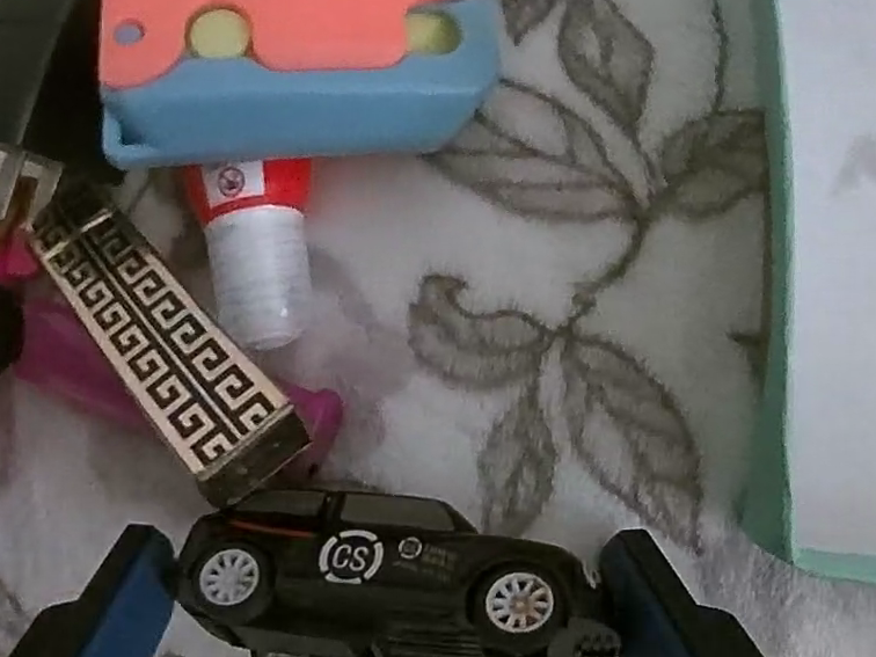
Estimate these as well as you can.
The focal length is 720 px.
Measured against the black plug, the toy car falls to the right in the image.
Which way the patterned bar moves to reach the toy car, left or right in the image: right.
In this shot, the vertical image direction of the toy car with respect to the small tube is down.
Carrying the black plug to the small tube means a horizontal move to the right in the frame.
